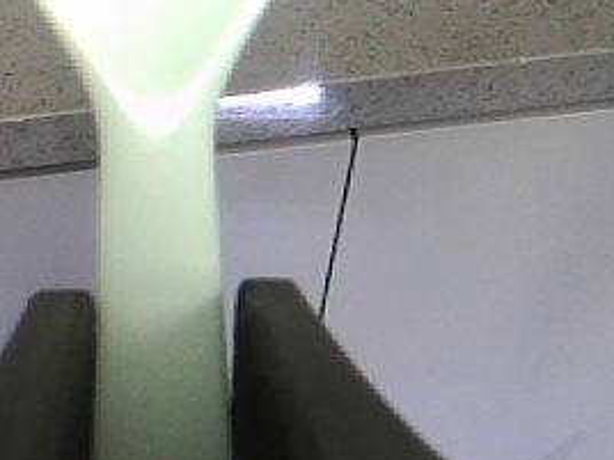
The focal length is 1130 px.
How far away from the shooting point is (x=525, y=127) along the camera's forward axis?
650 mm

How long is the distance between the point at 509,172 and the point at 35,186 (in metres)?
0.279

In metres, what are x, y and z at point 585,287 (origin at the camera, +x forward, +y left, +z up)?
(0.827, -0.190, -0.037)

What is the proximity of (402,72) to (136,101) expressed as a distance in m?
0.470

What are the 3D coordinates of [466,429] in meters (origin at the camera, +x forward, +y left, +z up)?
(1.001, -0.130, -0.163)

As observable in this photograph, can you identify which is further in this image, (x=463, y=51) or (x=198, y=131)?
(x=463, y=51)

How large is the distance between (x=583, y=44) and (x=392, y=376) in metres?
0.366

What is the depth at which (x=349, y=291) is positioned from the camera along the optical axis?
0.770 metres

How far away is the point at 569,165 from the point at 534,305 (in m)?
0.169

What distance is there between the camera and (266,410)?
95 millimetres

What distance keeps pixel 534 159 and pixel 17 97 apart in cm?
30.5

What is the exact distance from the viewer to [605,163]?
2.289ft

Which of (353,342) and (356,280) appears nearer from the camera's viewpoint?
(356,280)

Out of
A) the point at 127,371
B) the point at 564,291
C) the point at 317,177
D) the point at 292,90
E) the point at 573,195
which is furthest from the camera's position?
the point at 564,291

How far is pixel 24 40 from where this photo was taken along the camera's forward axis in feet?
1.863

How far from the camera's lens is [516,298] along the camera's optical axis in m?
0.820

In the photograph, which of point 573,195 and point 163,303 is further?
point 573,195

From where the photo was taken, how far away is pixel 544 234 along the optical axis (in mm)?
755

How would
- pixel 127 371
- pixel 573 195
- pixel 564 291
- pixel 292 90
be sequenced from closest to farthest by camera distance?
pixel 127 371 → pixel 292 90 → pixel 573 195 → pixel 564 291

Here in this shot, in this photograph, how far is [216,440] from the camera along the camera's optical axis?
0.379 feet

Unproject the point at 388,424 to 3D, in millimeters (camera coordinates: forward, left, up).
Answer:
(92, -6, -15)

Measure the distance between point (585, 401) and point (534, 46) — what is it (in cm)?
47.7

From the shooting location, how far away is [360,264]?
74.4 cm
